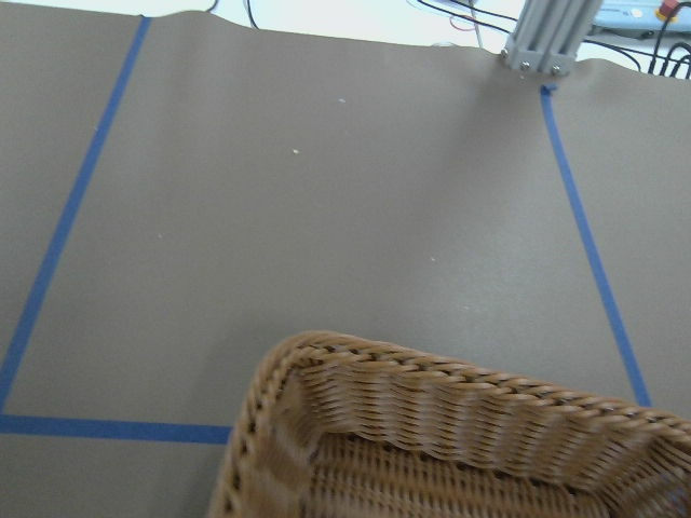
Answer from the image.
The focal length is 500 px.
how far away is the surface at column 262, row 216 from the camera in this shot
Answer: The depth of the surface at column 262, row 216 is 38.0 centimetres.
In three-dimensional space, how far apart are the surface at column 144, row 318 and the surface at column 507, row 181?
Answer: The surface at column 144, row 318 and the surface at column 507, row 181 are 30.5 centimetres apart.
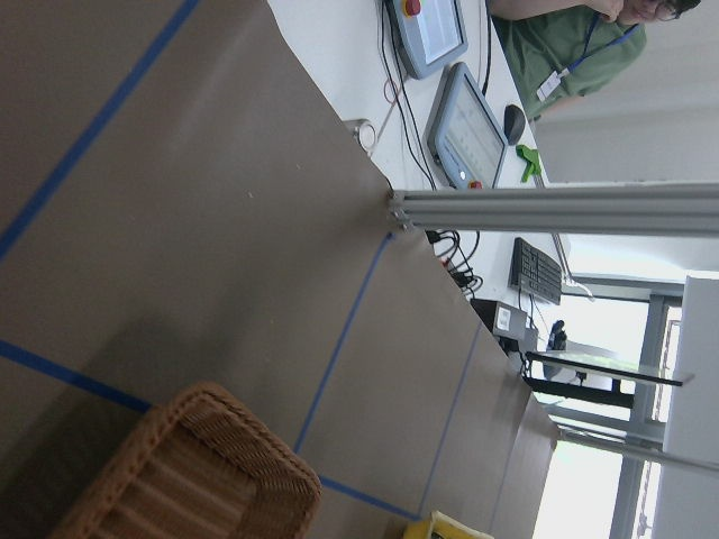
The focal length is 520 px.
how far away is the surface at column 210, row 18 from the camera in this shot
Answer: The depth of the surface at column 210, row 18 is 48.6 centimetres.
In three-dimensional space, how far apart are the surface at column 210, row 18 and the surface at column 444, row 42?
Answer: The surface at column 210, row 18 and the surface at column 444, row 42 are 61.0 centimetres apart.
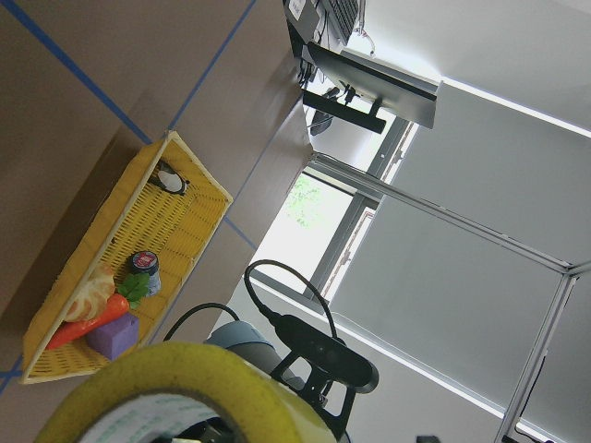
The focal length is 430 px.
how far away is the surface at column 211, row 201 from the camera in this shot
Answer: The depth of the surface at column 211, row 201 is 86.5 centimetres.
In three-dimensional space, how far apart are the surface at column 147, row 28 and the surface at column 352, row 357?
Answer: The surface at column 147, row 28 and the surface at column 352, row 357 are 49.2 centimetres apart.
